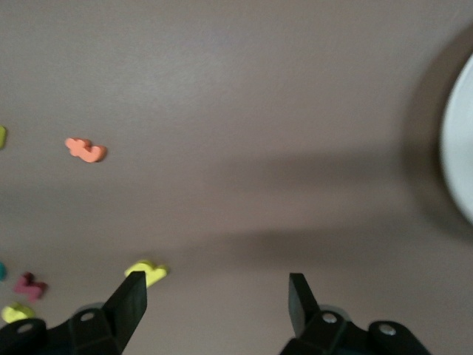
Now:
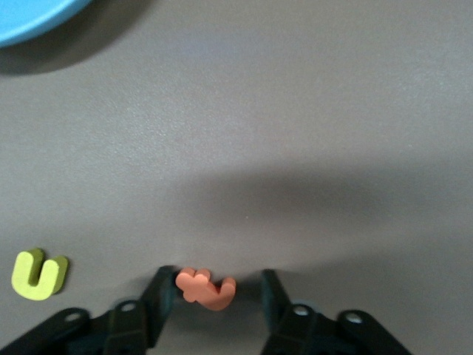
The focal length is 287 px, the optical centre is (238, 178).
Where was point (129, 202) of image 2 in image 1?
[40, 95]
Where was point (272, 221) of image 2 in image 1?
[125, 111]
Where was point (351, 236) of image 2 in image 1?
[172, 123]
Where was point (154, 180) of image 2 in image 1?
[55, 82]
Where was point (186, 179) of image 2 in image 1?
[74, 82]
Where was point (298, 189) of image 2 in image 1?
[140, 92]
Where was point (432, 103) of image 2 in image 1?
[222, 39]
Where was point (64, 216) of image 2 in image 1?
[1, 102]
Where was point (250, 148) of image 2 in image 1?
[111, 64]
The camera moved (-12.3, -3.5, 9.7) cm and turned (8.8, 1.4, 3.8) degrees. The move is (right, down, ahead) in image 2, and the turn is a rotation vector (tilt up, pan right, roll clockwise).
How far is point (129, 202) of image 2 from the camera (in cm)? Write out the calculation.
Match in image 1: (40, 95)
Lens distortion: small
Without the rotation = (40, 95) rotated by (-8.8, -1.4, -3.8) degrees = (32, 153)
Parallax in x = 32 - 129 = -97 px
Pixels from centre = 32 - 238 = -206 px
Depth = (focal length * move right - pixels from centre * move ahead) / parallax = (287 * (-12.3) - (-206) * 9.7) / (-97) = (-3530.1 - (-1998.2)) / (-97) = -1531.9 / (-97) = 15.8 cm
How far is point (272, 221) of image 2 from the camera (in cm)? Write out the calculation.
Match in image 1: (125, 111)
Lens distortion: small
Without the rotation = (125, 111) rotated by (-8.8, -1.4, -3.8) degrees = (117, 163)
Parallax in x = 117 - 272 = -155 px
Pixels from centre = 117 - 238 = -121 px
Depth = (focal length * move right - pixels from centre * move ahead) / parallax = (287 * (-12.3) - (-121) * 9.7) / (-155) = (-3530.1 - (-1173.7)) / (-155) = -2356.4 / (-155) = 15.2 cm
